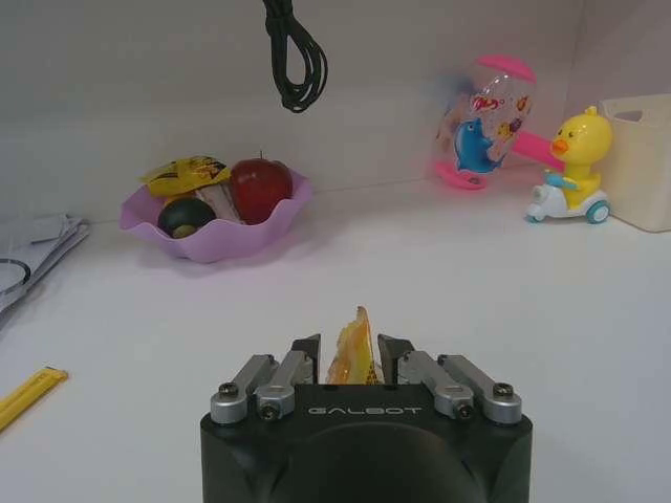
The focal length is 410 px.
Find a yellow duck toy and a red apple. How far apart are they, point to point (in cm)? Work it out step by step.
Yellow duck toy: pixel (570, 167), depth ≈ 44.8 cm
Red apple: pixel (259, 186), depth ≈ 47.3 cm
Difference across the image ≈ 34.7 cm
Depth difference = 47.3 − 44.8 = 2.5 cm
Total distance = √(difference across the image² + depth difference²) = √(34.7² + 2.5²) = 34.8 cm
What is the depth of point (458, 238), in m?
0.45
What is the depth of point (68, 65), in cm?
48.1
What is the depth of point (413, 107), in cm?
58.8
